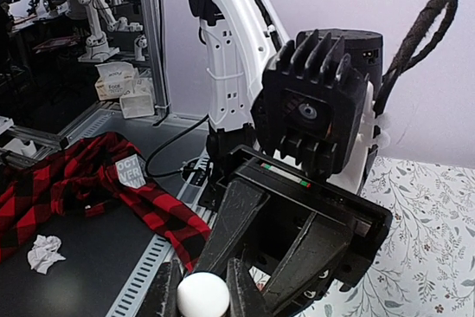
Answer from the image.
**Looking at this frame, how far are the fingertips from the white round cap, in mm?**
approximately 21 mm

